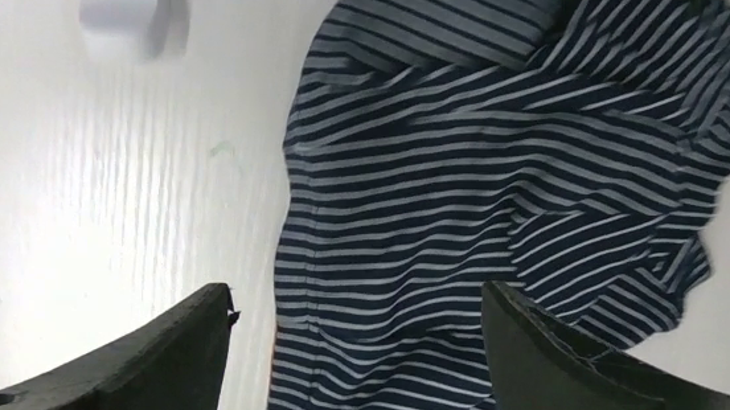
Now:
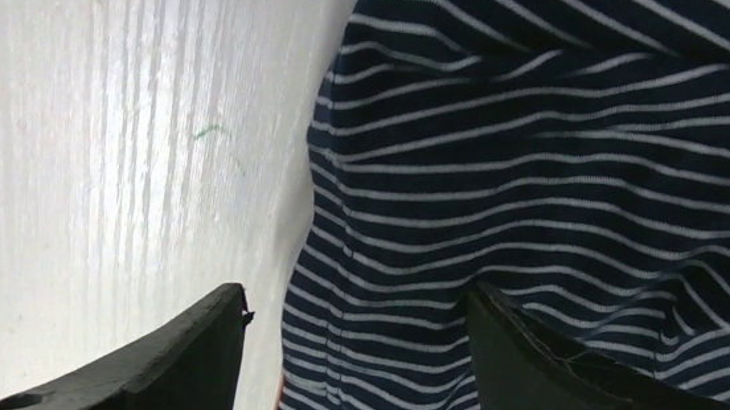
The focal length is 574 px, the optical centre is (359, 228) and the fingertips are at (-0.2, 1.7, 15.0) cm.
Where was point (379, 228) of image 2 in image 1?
[334, 187]
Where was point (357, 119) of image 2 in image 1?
[313, 121]
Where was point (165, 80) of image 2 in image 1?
[193, 117]
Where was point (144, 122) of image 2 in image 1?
[178, 146]
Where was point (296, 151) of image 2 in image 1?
[276, 156]
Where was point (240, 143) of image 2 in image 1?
[239, 156]
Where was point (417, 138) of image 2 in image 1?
[345, 129]
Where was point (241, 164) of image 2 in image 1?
[241, 169]
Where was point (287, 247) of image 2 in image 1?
[275, 220]
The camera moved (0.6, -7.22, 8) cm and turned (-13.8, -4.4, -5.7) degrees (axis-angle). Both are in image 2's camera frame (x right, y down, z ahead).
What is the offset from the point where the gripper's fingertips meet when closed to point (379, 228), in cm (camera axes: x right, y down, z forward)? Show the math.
Match in image 1: (334, 187)
Lens distortion: small
With the camera's turn undone = (334, 187) rotated by (13.8, 4.4, 5.7) degrees = (390, 43)
Parallax in y = 43 - 228 = -185 px
Pixels from centre = 43 - 228 = -185 px
Depth = (focal length · move down - pixels from centre · move ahead) / parallax = (574 · (-7.22) - (-185) · 8) / (-185) = (-4144.28 - (-1480)) / (-185) = -2664.28 / (-185) = 14.4 cm
Right of the camera = (x - centre x) · depth / focal length = (379 - 359) · 14.4 / 574 = 0.5 cm
Down from the camera = (y - centre y) · depth / focal length = (228 - 228) · 14.4 / 574 = 0.0 cm
Offset = (right, down, depth) - fingertips = (0.5, 0.0, 14.4) - (-0.2, 1.7, 15.0) = (0.7, -1.7, -0.6) cm
Between the fingers? maybe
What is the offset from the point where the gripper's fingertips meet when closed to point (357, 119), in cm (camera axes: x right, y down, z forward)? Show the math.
Match in image 1: (313, 121)
Lens distortion: small
With the camera's turn undone = (313, 121) rotated by (13.8, 4.4, 5.7) degrees = (374, -33)
Parallax in y = -33 - 119 = -152 px
Pixels from centre = -33 - 228 = -261 px
Depth = (focal length · move down - pixels from centre · move ahead) / parallax = (574 · (-7.22) - (-261) · 8) / (-152) = (-4144.28 - (-2088)) / (-152) = -2056.28 / (-152) = 13.5 cm
Right of the camera = (x - centre x) · depth / focal length = (357 - 359) · 13.5 / 574 = 0.0 cm
Down from the camera = (y - centre y) · depth / focal length = (119 - 228) · 13.5 / 574 = -2.6 cm
Offset = (right, down, depth) - fingertips = (0.0, -2.6, 13.5) - (-0.2, 1.7, 15.0) = (0.2, -4.3, -1.5) cm
Between the fingers? no
